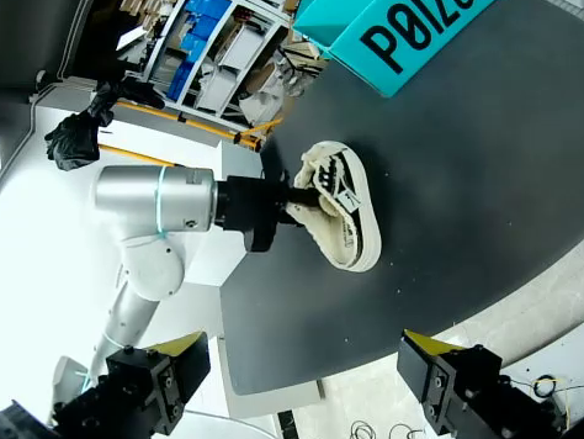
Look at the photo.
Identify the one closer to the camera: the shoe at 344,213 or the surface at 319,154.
the shoe at 344,213
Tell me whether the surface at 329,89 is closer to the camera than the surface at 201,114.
yes
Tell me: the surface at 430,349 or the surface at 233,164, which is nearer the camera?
the surface at 430,349
